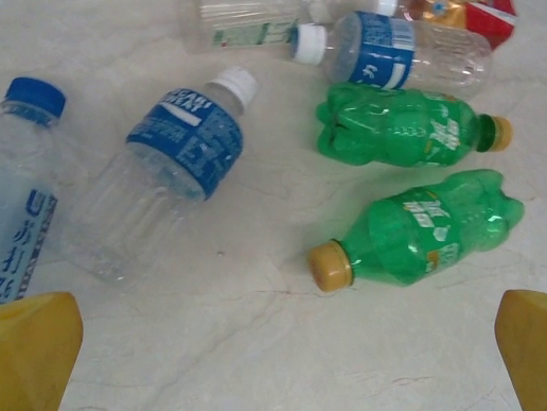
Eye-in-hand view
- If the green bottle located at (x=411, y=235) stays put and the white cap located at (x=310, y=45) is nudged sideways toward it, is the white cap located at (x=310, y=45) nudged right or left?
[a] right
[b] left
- a
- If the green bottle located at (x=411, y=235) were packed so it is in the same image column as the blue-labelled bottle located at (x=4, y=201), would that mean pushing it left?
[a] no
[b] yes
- b
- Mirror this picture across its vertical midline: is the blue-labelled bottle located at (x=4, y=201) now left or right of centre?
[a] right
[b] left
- a
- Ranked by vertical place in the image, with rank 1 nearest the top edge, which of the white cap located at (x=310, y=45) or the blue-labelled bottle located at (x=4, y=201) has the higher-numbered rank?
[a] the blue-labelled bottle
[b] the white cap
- a
